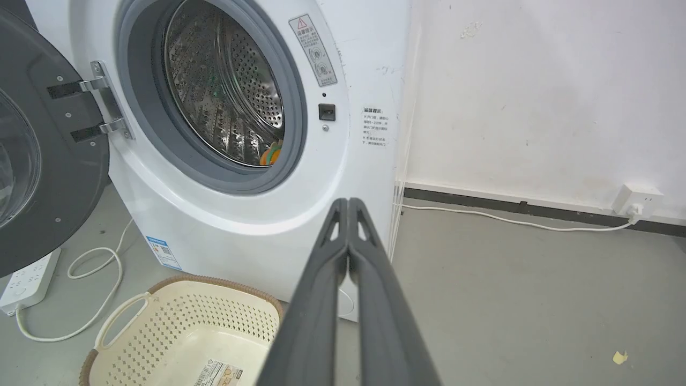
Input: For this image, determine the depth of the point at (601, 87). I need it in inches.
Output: 24.8 in
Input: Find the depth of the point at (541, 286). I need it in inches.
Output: 25.8 in
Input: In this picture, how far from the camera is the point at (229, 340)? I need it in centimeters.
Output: 57.0 cm
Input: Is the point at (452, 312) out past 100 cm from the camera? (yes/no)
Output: No
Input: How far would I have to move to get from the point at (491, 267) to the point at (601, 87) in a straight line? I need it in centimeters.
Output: 53.9 cm
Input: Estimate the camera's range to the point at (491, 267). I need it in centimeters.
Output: 71.2 cm
